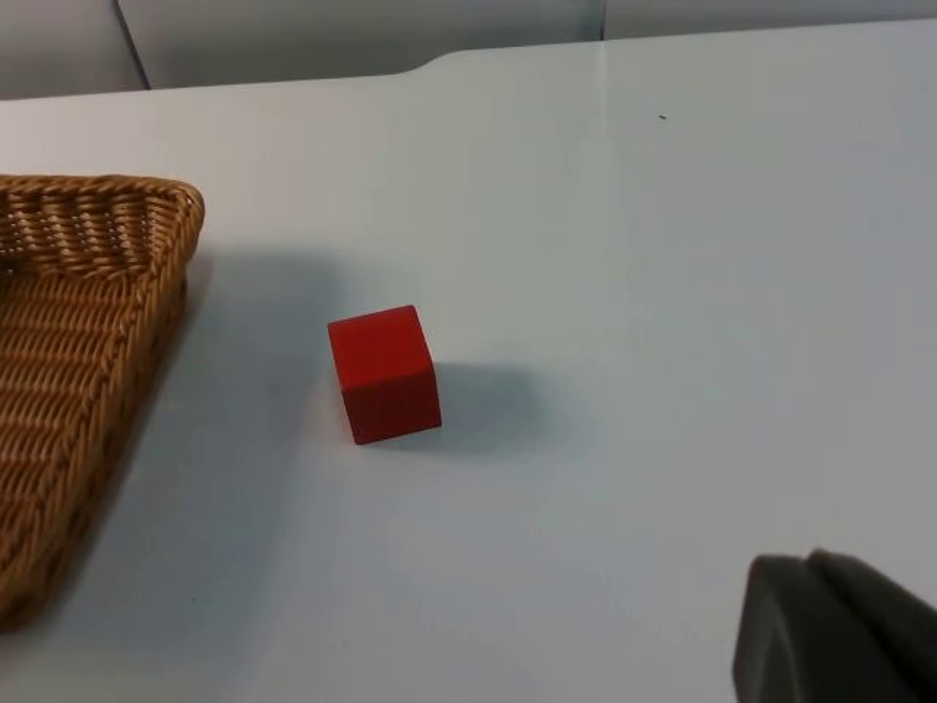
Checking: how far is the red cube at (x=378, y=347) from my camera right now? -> ~47.0 cm
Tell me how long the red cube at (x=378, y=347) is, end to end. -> ~6.7 cm
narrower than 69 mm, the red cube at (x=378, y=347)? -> Yes
